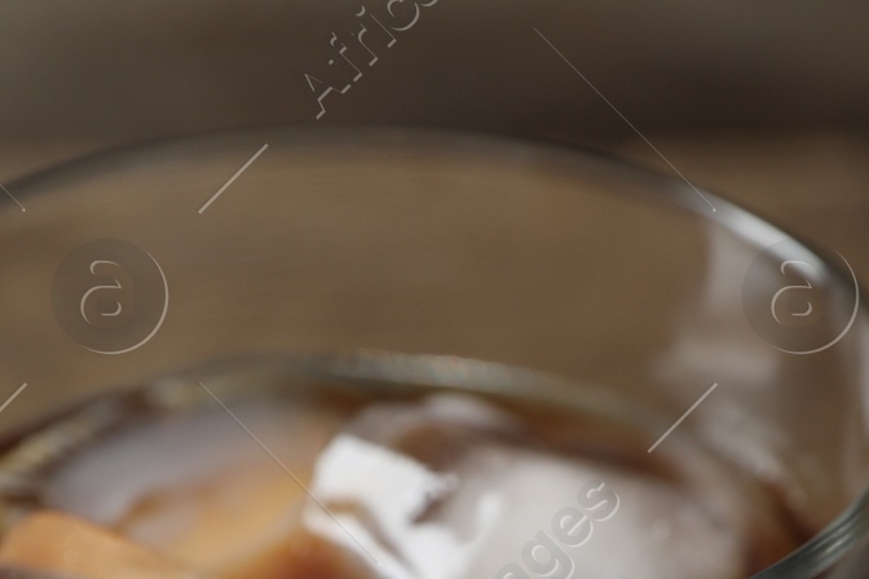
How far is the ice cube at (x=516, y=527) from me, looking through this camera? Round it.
14 inches
